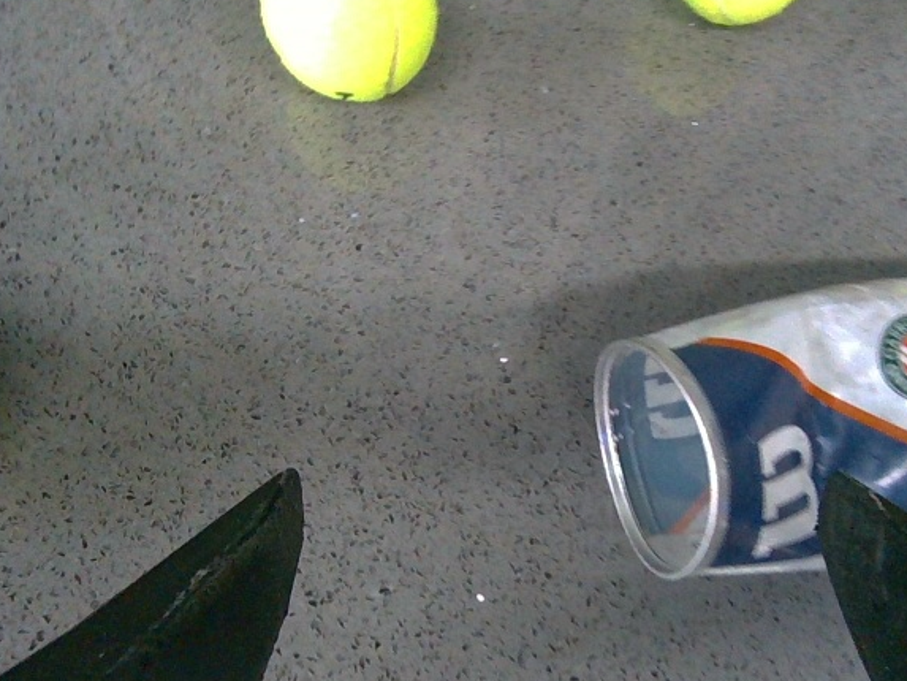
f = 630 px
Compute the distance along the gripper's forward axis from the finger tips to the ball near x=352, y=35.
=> Approximately 17.5 cm
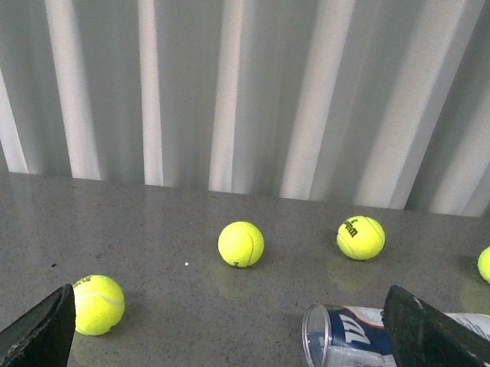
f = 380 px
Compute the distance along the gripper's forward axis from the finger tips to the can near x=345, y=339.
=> Approximately 18.2 cm
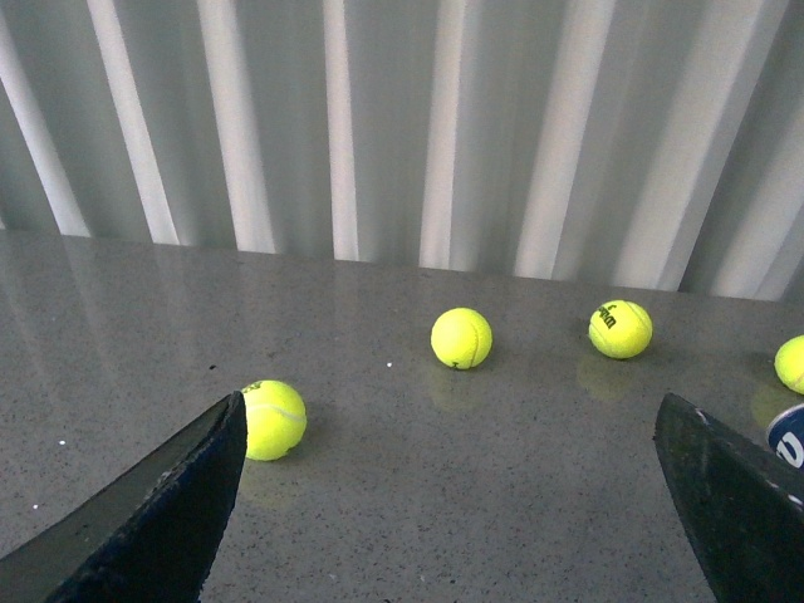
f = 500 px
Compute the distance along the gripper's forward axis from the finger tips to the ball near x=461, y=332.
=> Approximately 36.8 cm
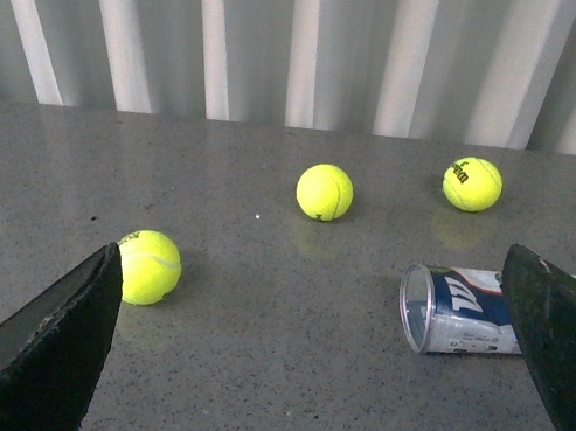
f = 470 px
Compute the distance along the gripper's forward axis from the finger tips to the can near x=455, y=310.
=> Approximately 18.2 cm
